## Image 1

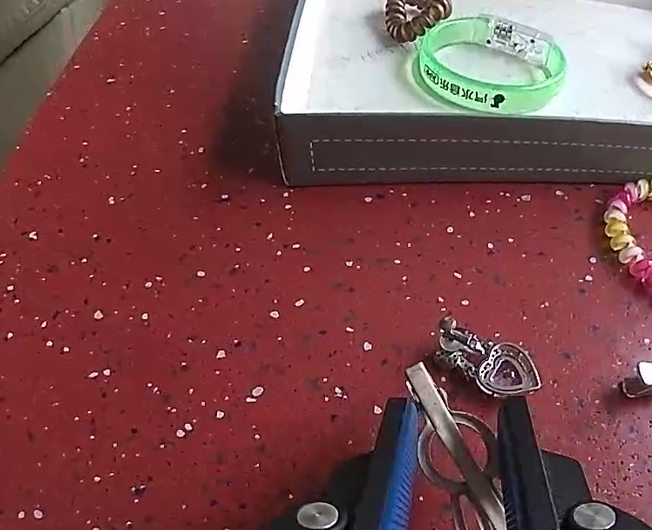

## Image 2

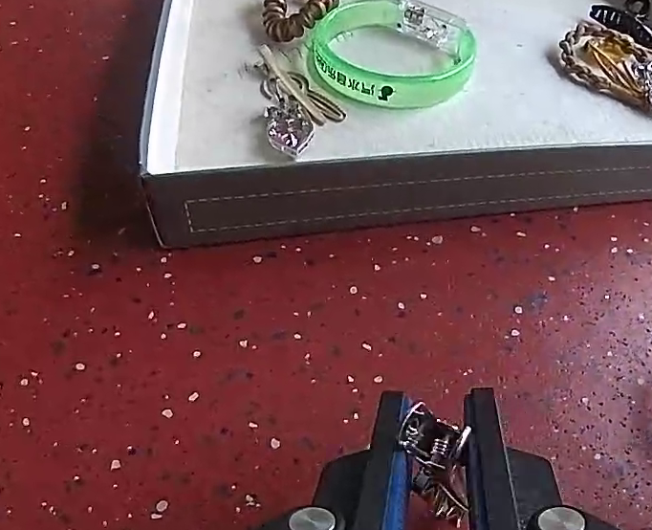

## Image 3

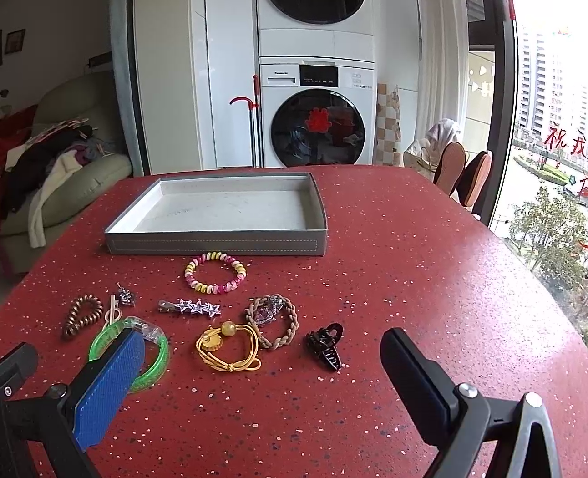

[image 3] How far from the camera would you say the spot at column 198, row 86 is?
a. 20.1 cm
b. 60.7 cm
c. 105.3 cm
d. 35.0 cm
c
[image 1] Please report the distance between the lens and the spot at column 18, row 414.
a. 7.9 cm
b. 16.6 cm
b
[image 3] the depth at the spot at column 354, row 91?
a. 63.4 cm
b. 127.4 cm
b
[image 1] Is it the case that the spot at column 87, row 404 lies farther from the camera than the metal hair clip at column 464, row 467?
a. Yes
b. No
a
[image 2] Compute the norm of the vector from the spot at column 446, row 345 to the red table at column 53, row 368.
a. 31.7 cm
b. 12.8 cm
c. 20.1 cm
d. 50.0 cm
b
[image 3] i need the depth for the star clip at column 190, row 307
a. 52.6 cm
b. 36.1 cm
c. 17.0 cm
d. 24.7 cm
d
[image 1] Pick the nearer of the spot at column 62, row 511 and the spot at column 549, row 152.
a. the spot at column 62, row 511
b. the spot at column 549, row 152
a
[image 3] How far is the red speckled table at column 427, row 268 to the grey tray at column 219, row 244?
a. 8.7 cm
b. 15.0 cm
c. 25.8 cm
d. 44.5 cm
c
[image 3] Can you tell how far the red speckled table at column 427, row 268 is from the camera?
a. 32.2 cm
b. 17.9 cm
a
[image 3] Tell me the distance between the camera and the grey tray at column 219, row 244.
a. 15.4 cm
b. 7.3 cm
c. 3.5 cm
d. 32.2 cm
d
